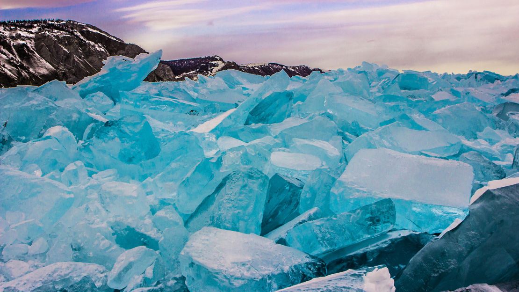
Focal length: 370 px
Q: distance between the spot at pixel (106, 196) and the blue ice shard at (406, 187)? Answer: Roughly 1.95 m.
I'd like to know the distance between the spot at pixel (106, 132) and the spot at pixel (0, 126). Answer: Roughly 0.84 m.
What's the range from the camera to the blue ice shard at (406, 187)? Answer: Roughly 2.39 m.
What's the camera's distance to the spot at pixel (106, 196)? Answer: Roughly 2.43 m.
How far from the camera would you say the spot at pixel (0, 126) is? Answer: Roughly 2.72 m.
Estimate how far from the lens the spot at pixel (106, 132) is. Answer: Roughly 2.59 m.
